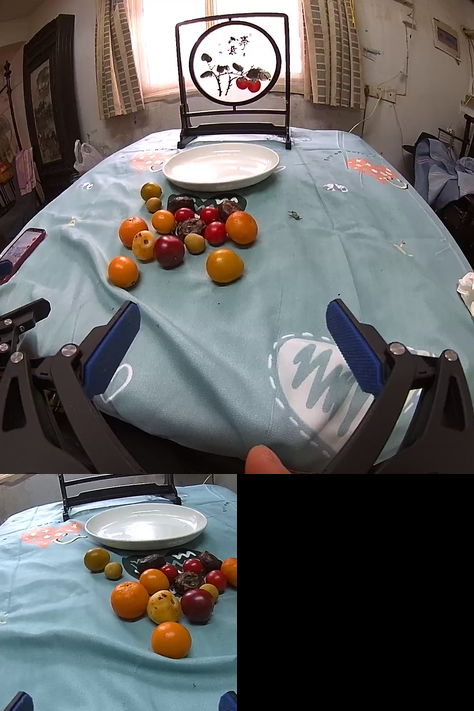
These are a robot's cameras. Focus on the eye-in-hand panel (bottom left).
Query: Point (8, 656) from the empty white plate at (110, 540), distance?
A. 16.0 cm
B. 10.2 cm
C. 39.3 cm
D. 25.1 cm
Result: D
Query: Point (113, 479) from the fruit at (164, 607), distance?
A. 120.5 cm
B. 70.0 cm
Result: A
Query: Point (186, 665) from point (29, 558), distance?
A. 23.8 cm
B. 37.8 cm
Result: B
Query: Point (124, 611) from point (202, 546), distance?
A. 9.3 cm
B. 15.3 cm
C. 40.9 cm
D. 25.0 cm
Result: D
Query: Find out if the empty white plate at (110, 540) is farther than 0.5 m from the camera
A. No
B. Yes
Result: A
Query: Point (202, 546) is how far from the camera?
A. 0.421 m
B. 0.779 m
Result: A
